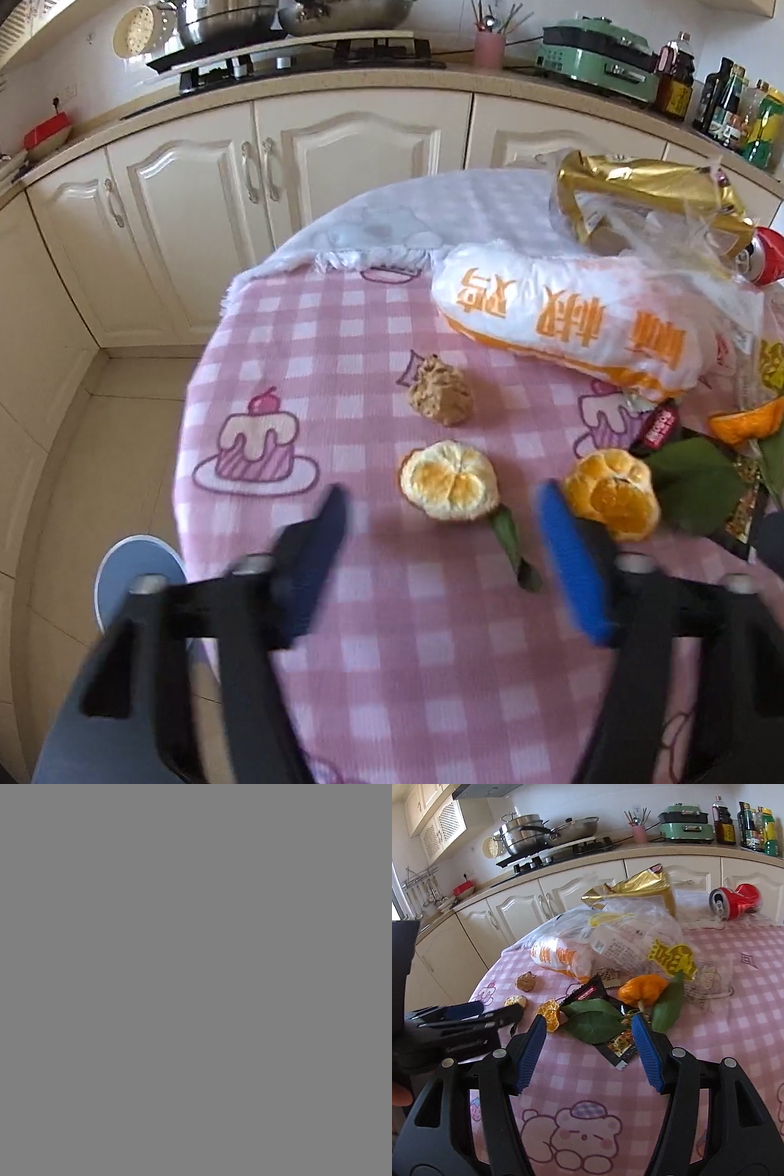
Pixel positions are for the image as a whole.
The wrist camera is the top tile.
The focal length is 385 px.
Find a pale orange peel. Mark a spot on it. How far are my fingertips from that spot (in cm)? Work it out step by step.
Where the fingertips would meet: at (443, 492), depth ≈ 13.1 cm
Pale orange peel: at (449, 480), depth ≈ 13.4 cm
Ahead = object depth - fingertip depth = 13.4 - 13.1 = 0.3 cm
Right of the fingertips ≈ 0.2 cm
Down from the fingertips ≈ -0.4 cm
Distance = √(ahead² + right² + down²) = √(0.3² + 0.2² + (-0.4)²) = 0.5 cm
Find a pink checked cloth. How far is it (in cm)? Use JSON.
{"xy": [378, 648], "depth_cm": 10.2}
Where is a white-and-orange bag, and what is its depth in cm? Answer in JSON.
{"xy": [582, 318], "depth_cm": 13.9}
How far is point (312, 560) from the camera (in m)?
0.08
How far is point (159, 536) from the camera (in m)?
0.70
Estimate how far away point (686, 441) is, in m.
0.14
